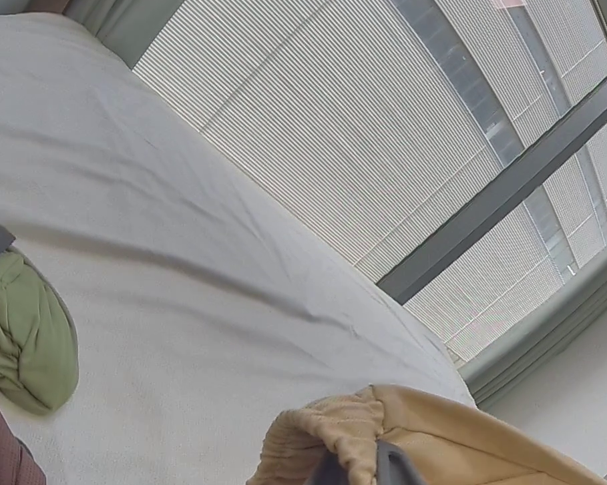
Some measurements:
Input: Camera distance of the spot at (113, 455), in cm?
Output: 24 centimeters.
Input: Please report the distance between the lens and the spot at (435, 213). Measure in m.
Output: I'd say 1.44 meters.
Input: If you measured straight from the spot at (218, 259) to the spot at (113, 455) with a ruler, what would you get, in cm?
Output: 39 centimeters
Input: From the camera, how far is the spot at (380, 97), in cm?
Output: 118 centimeters or so.
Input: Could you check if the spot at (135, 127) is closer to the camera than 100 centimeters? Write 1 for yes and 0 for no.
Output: 1
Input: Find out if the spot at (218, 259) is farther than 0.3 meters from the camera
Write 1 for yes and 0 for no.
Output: 1
